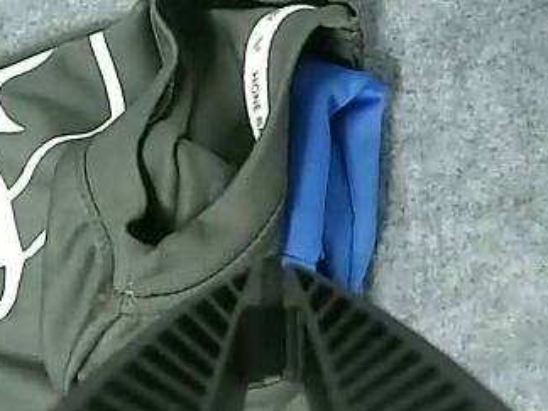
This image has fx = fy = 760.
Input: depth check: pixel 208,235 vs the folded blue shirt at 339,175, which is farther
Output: folded blue shirt at 339,175
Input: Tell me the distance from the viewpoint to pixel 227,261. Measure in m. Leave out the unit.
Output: 0.219
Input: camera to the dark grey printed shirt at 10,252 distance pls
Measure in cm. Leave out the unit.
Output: 26.5
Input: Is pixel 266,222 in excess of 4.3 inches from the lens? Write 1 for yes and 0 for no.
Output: 1
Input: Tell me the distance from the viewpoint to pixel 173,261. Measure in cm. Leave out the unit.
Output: 21.5
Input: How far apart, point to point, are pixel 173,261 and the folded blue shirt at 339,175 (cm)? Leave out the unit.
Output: 7.0
